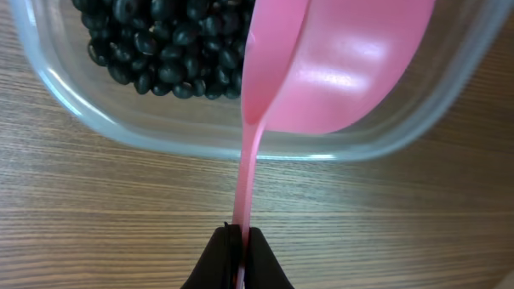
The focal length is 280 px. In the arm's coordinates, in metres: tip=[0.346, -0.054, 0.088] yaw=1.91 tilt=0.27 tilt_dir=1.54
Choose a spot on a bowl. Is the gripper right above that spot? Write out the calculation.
Bowl: pixel (191, 127)
Going straight down, the gripper lands at: (201, 117)
Offset right in the image: about -0.006 m
Offset up in the image: about -0.006 m
Image right, in the arm's axes = (cos(yaw), sin(yaw)) = (cos(1.91), sin(1.91)) = (-0.333, 0.943)
Image up, in the arm's axes = (-sin(yaw), cos(yaw)) = (-0.943, -0.333)
Move = offset right * image right + offset up * image up = -0.006 * (-0.333, 0.943) + (-0.006) * (-0.943, -0.333) = (0.008, -0.004) m
New position = tip + move = (0.346, -0.054) + (0.008, -0.004) = (0.354, -0.058) m
Distance to move = sqrt(0.008^2 + (-0.004)^2) = 0.009 m
Lined up (within 0.02 m)? 0.009 < 0.02, so yes
